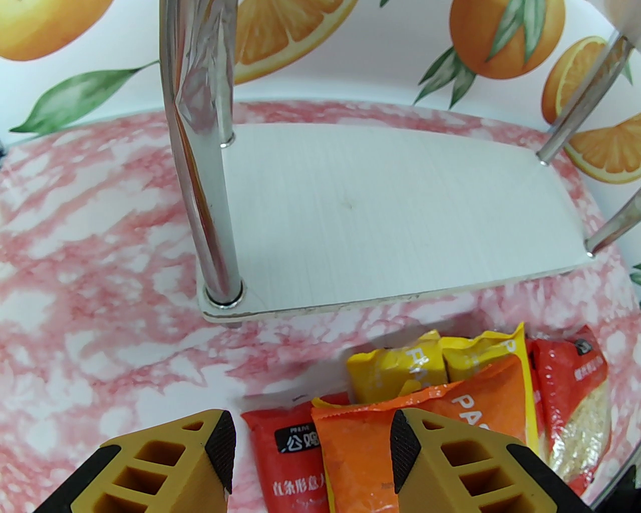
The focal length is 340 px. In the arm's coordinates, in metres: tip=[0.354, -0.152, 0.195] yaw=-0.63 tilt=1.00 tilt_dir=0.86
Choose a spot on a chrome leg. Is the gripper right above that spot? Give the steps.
Chrome leg: at (197, 29)
Spot straight below the gripper: (267, 427)
Offset right in the image ≈ -0.034 m
Offset up in the image ≈ 0.077 m
Image right, in the arm's axes = (cos(yaw), sin(yaw)) = (cos(-0.63), sin(-0.63)) = (0.808, -0.589)
Image up, in the arm's axes = (-sin(yaw), cos(yaw)) = (0.589, 0.808)
Move = offset right × image right + offset up × image up = -0.034 × (0.808, -0.589) + 0.077 × (0.589, 0.808) = (0.018, 0.082) m
Goal = tip + move = (0.354, -0.152) + (0.018, 0.082) = (0.372, -0.070) m
Length of the move = √(0.018² + 0.082²) = 0.084 m
Lined up (within 0.02 m)? 0.084 ≥ 0.02, so no
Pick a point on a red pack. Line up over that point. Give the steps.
Red pack: at (286, 444)
Spot straight below the gripper: (267, 427)
Offset right in the image ≈ 0.013 m
Offset up in the image ≈ -0.014 m
Image right, in the arm's axes = (cos(yaw), sin(yaw)) = (cos(-0.63), sin(-0.63)) = (0.808, -0.589)
Image up, in the arm's axes = (-sin(yaw), cos(yaw)) = (0.589, 0.808)
Move = offset right × image right + offset up × image up = 0.013 × (0.808, -0.589) + (-0.014) × (0.589, 0.808) = (0.002, -0.019) m
Goal = tip + move = (0.354, -0.152) + (0.002, -0.019) = (0.356, -0.171) m
Length of the move = √(0.002² + (-0.019)²) = 0.019 m
Lined up before moving (within 0.02 m)? 0.019 < 0.02, so yes
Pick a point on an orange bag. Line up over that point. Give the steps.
Orange bag: at (352, 433)
Spot straight below the gripper: (267, 427)
Offset right in the image ≈ 0.052 m
Offset up in the image ≈ -0.007 m
Image right, in the arm's axes = (cos(yaw), sin(yaw)) = (cos(-0.63), sin(-0.63)) = (0.808, -0.589)
Image up, in the arm's axes = (-sin(yaw), cos(yaw)) = (0.589, 0.808)
Move = offset right × image right + offset up × image up = 0.052 × (0.808, -0.589) + (-0.007) × (0.589, 0.808) = (0.038, -0.036) m
Goal = tip + move = (0.354, -0.152) + (0.038, -0.036) = (0.392, -0.188) m
Length of the move = √(0.038² + (-0.036)²) = 0.052 m
Lined up before moving (within 0.02 m)? 0.052 ≥ 0.02, so no
